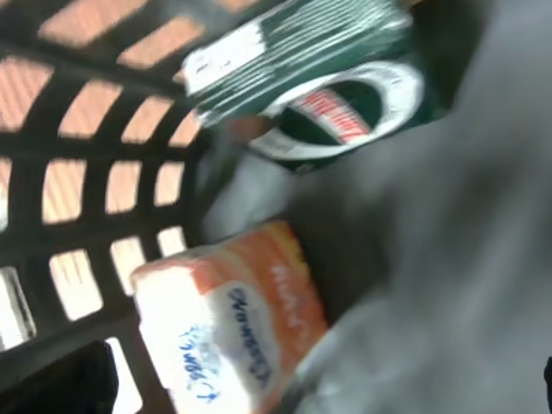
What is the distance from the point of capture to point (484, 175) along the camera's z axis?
0.160 metres

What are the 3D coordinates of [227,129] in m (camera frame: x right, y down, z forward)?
(-0.014, -0.023, 0.133)

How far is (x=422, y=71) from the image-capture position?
126 millimetres

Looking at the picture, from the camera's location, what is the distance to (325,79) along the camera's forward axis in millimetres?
119

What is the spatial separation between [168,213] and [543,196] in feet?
0.484

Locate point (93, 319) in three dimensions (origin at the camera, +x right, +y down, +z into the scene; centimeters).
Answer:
(-5.8, 3.6, 15.0)

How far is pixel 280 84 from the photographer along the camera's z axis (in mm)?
120

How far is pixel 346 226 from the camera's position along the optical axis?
0.601 ft

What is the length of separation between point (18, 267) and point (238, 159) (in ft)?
0.307

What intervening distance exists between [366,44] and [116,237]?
0.362 feet

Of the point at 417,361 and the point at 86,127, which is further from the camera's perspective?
the point at 417,361

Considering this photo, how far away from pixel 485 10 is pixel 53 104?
0.145m

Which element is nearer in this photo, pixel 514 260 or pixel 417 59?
pixel 417 59

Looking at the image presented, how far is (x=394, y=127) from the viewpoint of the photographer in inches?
6.20

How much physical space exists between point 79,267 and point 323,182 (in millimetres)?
94

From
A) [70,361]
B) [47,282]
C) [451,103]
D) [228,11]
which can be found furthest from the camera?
[451,103]

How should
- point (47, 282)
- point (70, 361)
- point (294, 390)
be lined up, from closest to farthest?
point (70, 361)
point (47, 282)
point (294, 390)

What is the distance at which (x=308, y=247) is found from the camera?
0.191m

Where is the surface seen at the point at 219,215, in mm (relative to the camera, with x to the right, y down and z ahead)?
(-25, 4, 205)

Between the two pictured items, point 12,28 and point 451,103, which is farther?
point 451,103

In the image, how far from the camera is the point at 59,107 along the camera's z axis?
0.430 ft

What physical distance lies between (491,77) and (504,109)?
0.52 inches

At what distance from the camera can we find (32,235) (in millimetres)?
139
